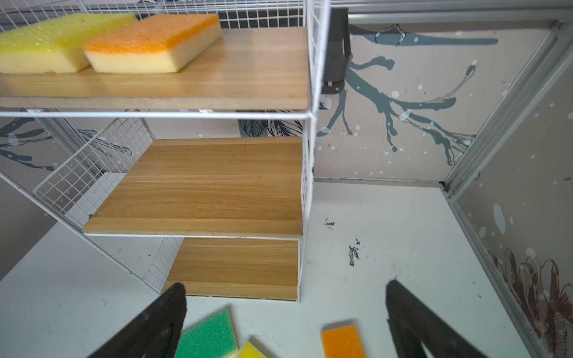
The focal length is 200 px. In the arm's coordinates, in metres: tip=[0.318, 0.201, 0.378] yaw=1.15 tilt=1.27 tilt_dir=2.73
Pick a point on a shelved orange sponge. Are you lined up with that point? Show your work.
Shelved orange sponge: pixel (154, 46)
Going straight down, the gripper lands: below the image
Error right in the image ≈ -0.094 m
Error up in the image ≈ 0.137 m
Image right, in the arm's axes = (cos(yaw), sin(yaw)) = (cos(1.15), sin(1.15)) = (0.408, 0.913)
Image up, in the arm's axes = (-sin(yaw), cos(yaw)) = (-0.913, 0.408)
Move = error right · image right + error up · image up = -0.094 · (0.408, 0.913) + 0.137 · (-0.913, 0.408) = (-0.163, -0.030) m
Goal = tip + move = (0.318, 0.201) + (-0.163, -0.030) = (0.155, 0.171) m
Distance to move = √((-0.163)² + (-0.030)²) = 0.166 m
Lined up (within 0.02 m)? 0.166 ≥ 0.02, so no
